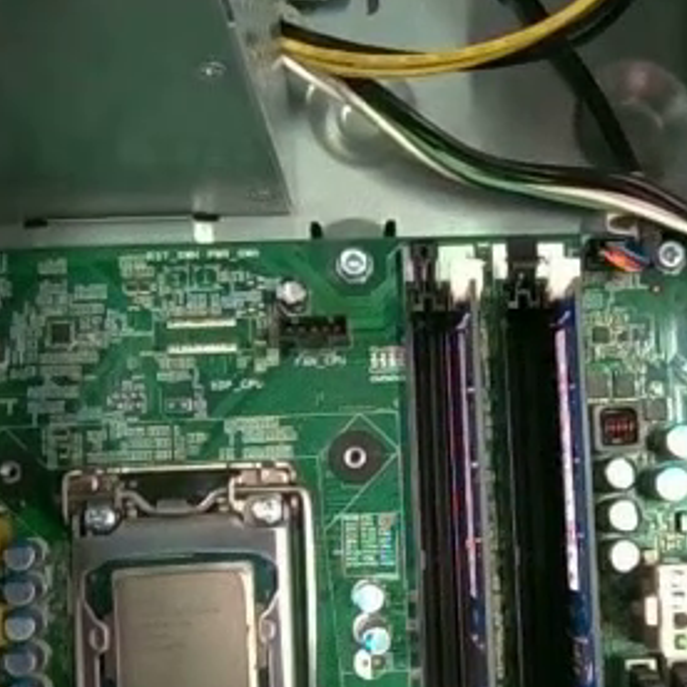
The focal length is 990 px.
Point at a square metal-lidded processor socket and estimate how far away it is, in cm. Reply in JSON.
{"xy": [185, 618], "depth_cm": 21.1}
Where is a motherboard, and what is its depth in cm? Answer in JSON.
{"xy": [135, 598], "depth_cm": 21.1}
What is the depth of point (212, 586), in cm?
21.2
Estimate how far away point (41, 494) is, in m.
0.216
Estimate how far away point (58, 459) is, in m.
0.217
